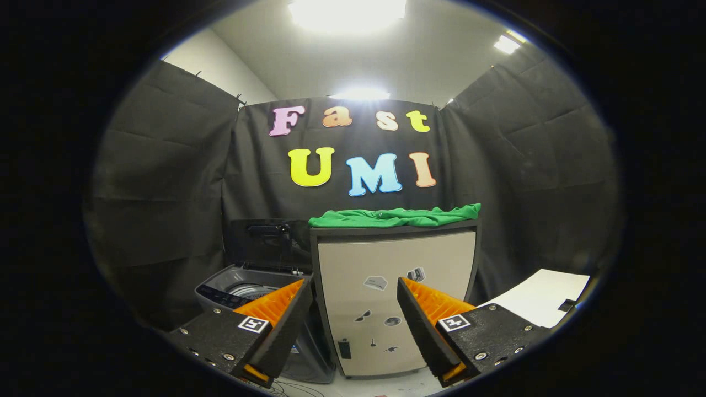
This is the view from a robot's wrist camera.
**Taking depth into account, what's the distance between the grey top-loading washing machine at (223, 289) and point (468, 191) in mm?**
1437

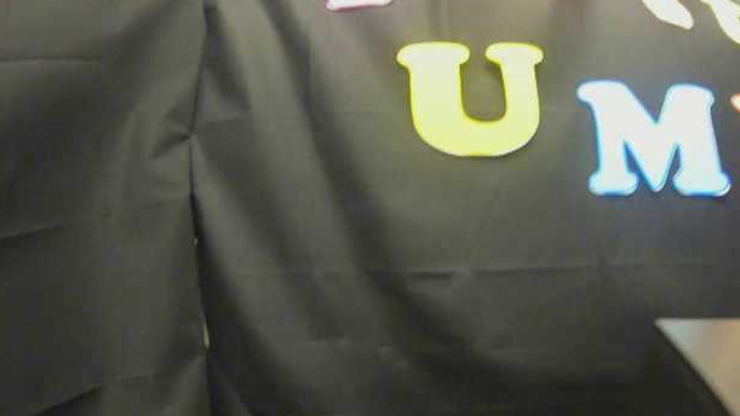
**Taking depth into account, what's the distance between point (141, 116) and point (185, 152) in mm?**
142

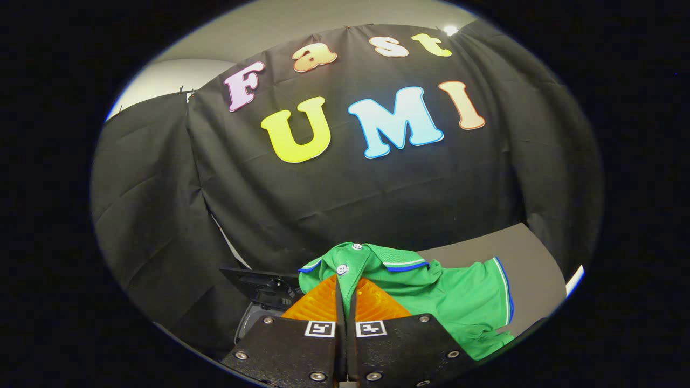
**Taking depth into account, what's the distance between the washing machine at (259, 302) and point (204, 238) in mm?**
517

